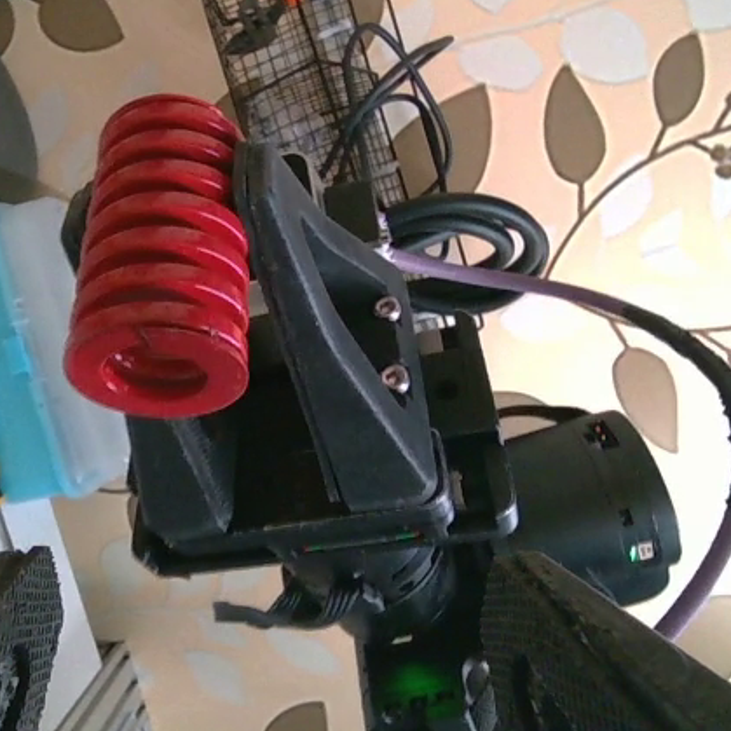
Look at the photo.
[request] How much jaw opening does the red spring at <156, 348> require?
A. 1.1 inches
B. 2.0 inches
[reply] A.
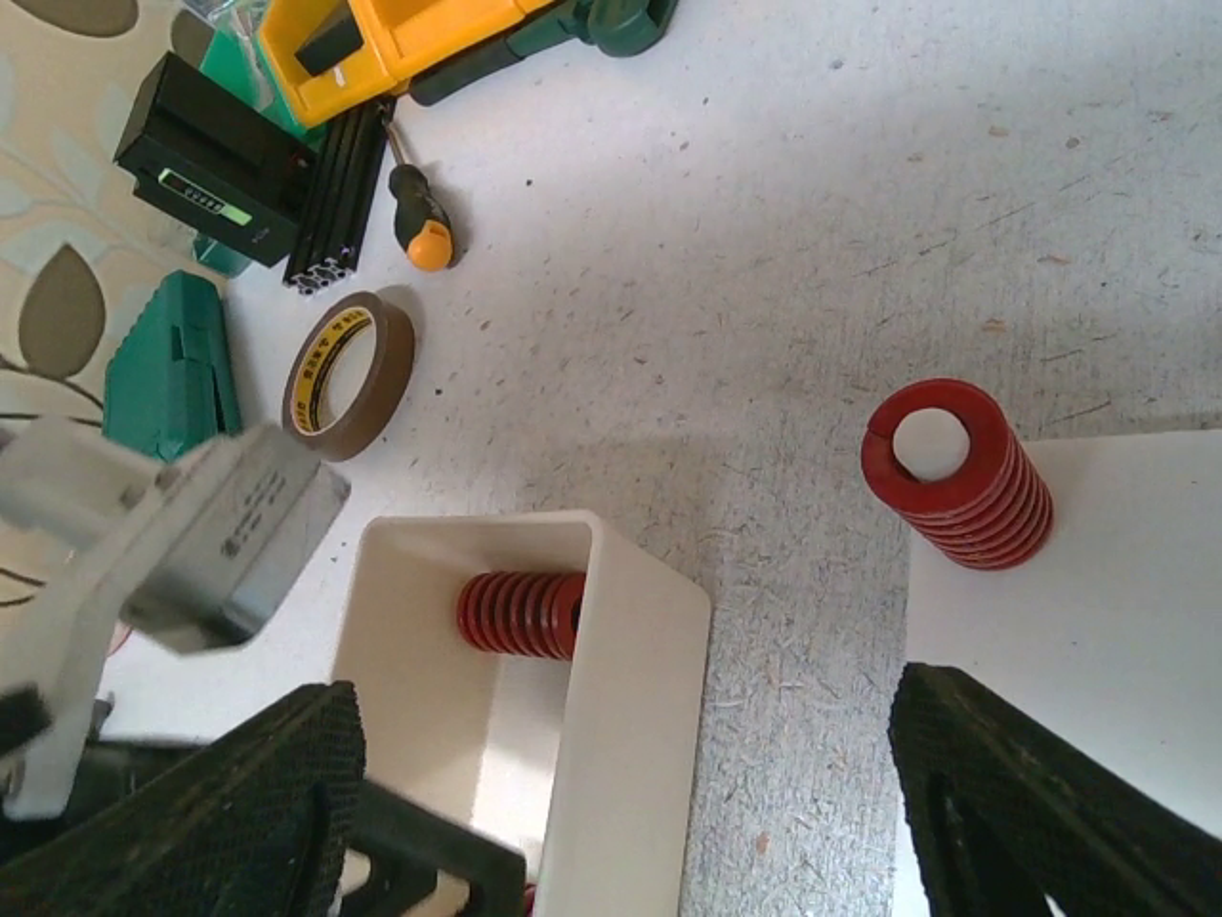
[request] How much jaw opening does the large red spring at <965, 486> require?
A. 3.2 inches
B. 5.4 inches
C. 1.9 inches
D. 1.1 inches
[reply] D.
